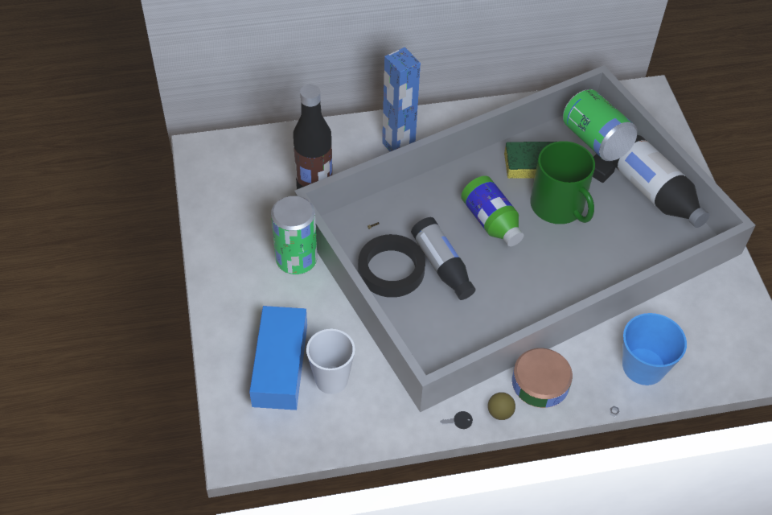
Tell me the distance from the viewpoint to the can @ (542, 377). 1.58 m
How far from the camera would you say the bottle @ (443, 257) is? 1.69 m
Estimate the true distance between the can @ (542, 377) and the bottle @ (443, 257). 0.24 m
